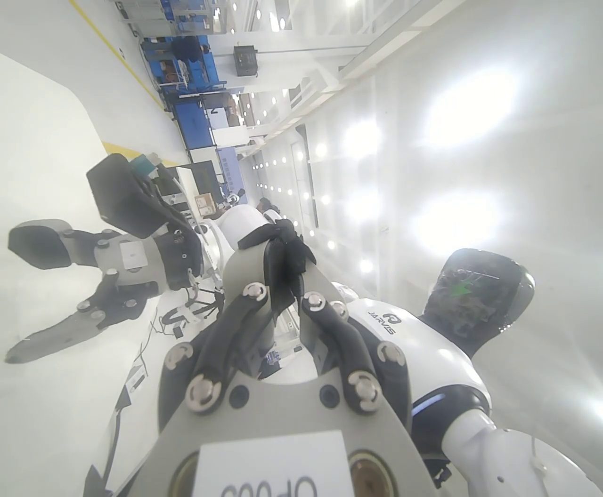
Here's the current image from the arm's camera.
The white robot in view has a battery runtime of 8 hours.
Say which is more distant from the camera: pixel (384, 73) or pixel (451, 172).
pixel (384, 73)
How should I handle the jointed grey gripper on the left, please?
Gently, keeping fingers clear of its joints.
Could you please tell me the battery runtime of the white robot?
8 hours
What is the distance between the camera and the point seen at (266, 237)? Answer in m. Just the number.
0.13
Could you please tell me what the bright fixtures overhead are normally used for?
They are normally used to light up the room.
How much farther into the scene does pixel (347, 171) lie than pixel (401, 200)? Answer in m. Just the number.
1.29
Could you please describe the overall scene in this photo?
The photo shows a large, brightly lit indoor space, seen turned on its side, with robot equipment up close. Grey and black grippers and a white robot body fill much of the view. Blue furniture and yellow floor lines can be seen in the background.
